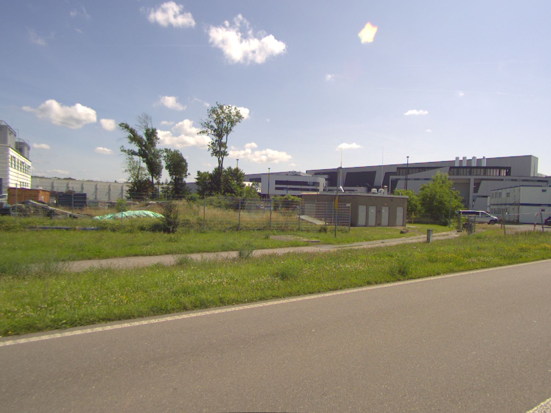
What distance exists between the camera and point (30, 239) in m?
14.5

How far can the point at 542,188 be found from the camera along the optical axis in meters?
52.6

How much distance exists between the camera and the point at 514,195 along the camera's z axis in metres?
54.6

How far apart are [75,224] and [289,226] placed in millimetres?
14088

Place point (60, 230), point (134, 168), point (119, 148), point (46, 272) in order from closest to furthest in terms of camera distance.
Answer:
point (46, 272)
point (60, 230)
point (119, 148)
point (134, 168)

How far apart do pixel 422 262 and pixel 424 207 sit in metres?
45.7

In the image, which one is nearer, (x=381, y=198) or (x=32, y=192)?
(x=32, y=192)

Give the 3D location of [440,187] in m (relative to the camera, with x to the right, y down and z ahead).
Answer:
(26.13, -2.93, 54.99)

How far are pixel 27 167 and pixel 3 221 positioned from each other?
229ft

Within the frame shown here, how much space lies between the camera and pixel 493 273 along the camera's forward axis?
8358mm

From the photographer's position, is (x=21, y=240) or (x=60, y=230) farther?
(x=60, y=230)

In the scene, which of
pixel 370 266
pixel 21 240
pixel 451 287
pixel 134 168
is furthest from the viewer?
pixel 134 168

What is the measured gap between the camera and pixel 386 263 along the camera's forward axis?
27.2 ft

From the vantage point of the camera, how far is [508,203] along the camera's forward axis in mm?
57373

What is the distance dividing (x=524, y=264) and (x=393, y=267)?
4751mm

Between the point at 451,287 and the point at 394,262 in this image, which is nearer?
the point at 451,287

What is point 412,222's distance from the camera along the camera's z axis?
4116 centimetres

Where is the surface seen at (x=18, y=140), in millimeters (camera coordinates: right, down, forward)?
(-53635, -13313, 68360)

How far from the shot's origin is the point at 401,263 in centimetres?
804

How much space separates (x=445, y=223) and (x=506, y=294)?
4528 cm

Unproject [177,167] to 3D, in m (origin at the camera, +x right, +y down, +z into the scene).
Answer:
(-21.75, -8.33, 74.25)

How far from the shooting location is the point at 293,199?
3526 cm

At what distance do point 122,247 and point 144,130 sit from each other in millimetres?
61837
